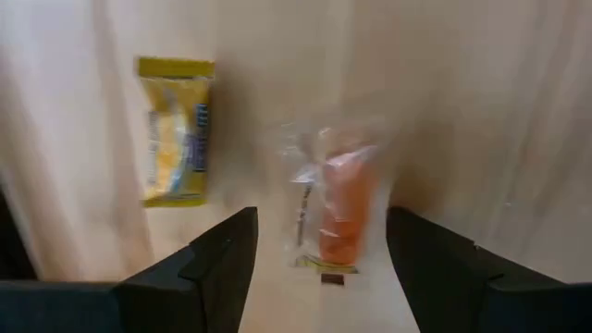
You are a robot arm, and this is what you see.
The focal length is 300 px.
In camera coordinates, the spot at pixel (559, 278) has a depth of 3.8 in.
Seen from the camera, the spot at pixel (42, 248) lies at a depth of 7.1 in.
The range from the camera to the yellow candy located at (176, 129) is 3.9 in.
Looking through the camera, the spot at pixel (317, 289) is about 5.0 in away.
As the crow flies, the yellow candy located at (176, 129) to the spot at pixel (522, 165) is 4.2 in.
